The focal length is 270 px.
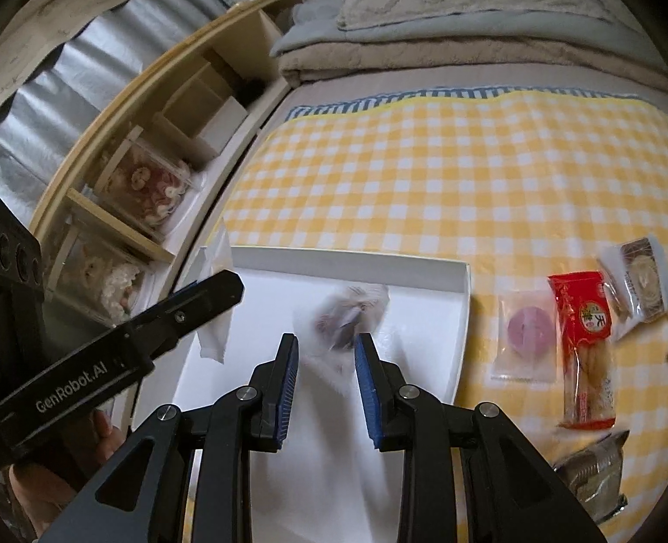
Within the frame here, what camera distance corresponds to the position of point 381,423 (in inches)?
2.72

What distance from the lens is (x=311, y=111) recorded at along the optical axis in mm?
441

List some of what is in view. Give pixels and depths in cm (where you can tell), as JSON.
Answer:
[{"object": "white tray", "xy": [461, 330]}, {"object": "blurred dark-and-white packet", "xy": [350, 313], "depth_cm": 23.7}, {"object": "checked cloth", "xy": [416, 182], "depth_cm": 28.3}]

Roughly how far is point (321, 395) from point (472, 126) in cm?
35.2

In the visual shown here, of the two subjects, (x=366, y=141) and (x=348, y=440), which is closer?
(x=348, y=440)

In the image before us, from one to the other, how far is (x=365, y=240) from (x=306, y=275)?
7.2 centimetres

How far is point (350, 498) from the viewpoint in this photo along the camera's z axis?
159 millimetres

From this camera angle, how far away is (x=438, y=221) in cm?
25.1

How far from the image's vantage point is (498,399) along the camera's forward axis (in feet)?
0.509

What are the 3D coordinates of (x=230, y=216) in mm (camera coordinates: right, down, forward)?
(-160, -85, 389)

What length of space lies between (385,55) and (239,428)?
2.074ft

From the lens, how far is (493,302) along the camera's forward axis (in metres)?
0.193

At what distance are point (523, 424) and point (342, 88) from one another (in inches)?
24.50

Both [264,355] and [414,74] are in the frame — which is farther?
[414,74]

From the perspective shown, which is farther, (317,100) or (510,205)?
(317,100)

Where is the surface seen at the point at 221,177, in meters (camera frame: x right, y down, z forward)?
(-0.224, -0.191, 0.484)

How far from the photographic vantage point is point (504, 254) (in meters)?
0.204

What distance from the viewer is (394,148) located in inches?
12.54
